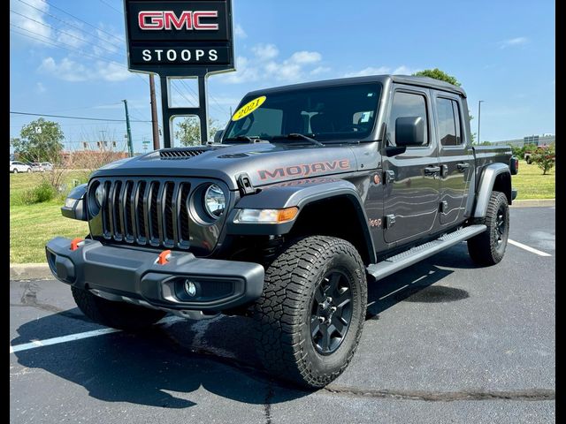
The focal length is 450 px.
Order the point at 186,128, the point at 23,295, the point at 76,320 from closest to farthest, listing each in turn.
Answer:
1. the point at 76,320
2. the point at 23,295
3. the point at 186,128

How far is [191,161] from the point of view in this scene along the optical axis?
9.36 ft

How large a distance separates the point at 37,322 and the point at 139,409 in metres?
2.09

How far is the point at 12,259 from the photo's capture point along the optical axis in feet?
20.4

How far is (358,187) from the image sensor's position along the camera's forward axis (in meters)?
3.31

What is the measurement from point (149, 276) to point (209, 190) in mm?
597

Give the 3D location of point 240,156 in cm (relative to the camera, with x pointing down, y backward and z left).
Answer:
(-35, -288, 27)

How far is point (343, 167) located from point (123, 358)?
2160 millimetres

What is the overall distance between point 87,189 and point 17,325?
5.82 ft

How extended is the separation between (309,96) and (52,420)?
308cm

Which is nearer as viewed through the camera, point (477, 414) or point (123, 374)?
point (477, 414)

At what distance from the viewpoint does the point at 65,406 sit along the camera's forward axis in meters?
2.71

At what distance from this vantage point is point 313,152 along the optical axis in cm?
312

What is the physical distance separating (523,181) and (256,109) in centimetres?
1638

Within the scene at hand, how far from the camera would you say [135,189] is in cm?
289

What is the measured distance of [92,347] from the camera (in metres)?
3.56

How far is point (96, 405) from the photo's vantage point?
107 inches

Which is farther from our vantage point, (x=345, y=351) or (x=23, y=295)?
(x=23, y=295)

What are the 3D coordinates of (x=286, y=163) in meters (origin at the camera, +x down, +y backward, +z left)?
(-0.31, -2.89, -0.02)

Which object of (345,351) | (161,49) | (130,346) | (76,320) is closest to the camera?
(345,351)

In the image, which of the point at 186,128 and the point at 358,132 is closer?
the point at 358,132

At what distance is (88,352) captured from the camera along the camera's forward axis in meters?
3.46

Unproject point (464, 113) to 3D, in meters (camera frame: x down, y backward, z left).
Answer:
(-1.15, -5.25, -2.12)
